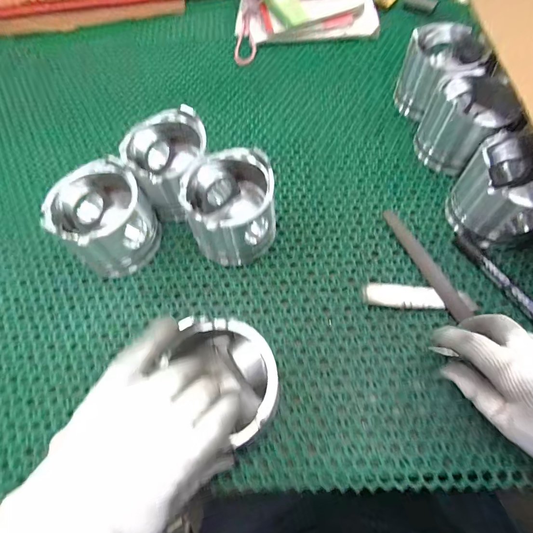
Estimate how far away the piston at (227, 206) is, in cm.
35.4
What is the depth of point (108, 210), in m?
0.316
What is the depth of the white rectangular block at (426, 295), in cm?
34.4
